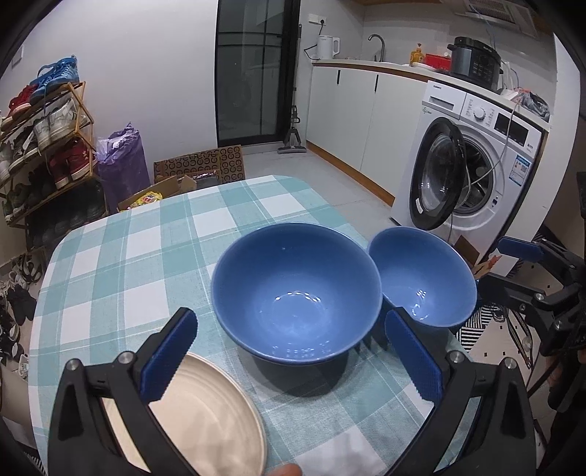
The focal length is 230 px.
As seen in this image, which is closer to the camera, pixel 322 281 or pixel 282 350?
pixel 282 350

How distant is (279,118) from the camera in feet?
5.878

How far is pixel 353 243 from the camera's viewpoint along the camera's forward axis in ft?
0.822

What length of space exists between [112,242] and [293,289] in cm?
38.3

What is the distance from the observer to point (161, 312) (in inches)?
10.50

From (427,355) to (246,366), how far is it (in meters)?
0.218

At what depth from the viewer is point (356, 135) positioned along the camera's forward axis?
4.636ft

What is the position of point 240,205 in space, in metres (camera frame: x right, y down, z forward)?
(-0.111, -0.081, 0.471)

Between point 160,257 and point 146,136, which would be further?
point 146,136

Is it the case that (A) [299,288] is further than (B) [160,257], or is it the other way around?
(B) [160,257]

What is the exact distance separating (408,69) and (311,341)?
135.7cm

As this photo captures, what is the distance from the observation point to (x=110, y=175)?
0.634 m

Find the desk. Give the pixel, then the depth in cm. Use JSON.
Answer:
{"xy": [121, 256], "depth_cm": 33.3}

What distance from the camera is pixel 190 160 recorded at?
40.45 inches

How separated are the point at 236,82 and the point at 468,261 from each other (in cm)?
195.5

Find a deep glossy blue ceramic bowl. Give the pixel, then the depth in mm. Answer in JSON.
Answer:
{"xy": [297, 289], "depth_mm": 293}

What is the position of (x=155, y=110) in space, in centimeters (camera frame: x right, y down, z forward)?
(-66.1, -64.5, 79.8)

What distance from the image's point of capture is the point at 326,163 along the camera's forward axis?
71.44 inches

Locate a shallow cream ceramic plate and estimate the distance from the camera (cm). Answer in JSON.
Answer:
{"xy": [205, 414], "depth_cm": 17.0}

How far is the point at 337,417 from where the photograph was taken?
18.6 cm
